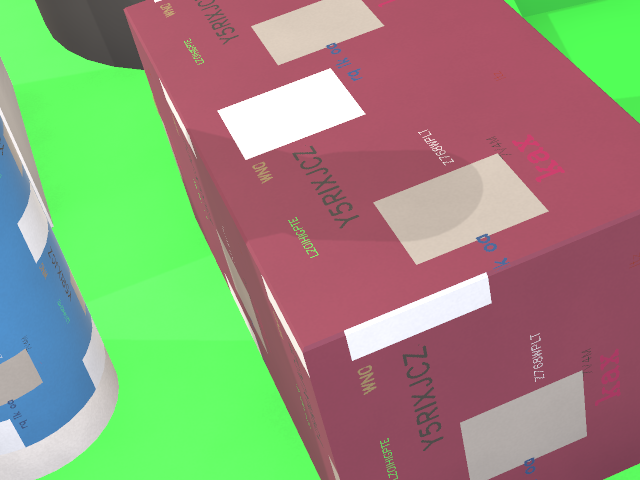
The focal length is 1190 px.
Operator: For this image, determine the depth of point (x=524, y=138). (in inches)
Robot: 11.9
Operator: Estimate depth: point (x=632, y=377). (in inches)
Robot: 12.2
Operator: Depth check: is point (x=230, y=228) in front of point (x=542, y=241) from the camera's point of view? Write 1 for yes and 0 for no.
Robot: 0
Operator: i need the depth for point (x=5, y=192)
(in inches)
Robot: 12.8
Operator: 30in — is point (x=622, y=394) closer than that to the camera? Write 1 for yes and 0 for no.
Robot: 1
